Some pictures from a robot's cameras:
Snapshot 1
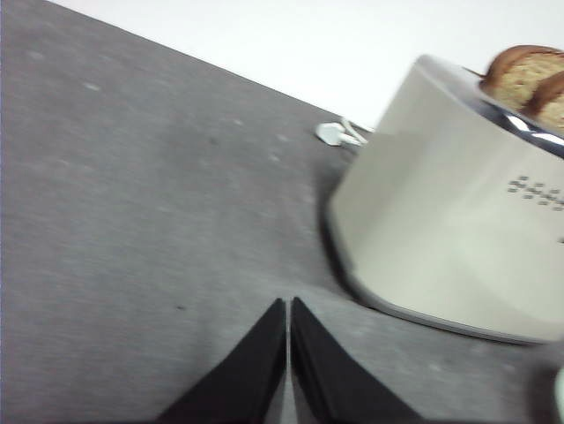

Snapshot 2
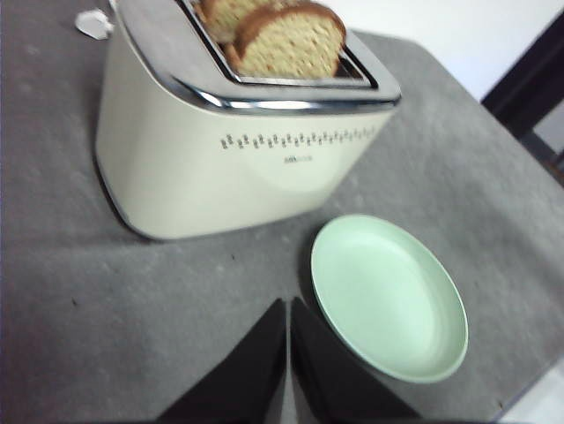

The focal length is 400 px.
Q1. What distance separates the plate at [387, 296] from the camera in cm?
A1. about 46.9 cm

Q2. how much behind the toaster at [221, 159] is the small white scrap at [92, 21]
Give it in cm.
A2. about 22.8 cm

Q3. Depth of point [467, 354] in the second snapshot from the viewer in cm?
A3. about 47.2 cm

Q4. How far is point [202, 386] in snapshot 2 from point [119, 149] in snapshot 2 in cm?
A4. about 30.2 cm

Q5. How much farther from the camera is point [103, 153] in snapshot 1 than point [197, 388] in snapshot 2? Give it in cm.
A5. 28.6 cm

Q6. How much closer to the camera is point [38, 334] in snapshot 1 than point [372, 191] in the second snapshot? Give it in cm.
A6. 39.0 cm

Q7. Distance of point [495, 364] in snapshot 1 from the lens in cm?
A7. about 35.2 cm

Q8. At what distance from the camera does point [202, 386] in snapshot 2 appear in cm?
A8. about 7.6 cm

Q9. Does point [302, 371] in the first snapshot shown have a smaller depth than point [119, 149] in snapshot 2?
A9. yes

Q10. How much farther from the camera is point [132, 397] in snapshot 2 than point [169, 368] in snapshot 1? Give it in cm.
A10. 7.2 cm

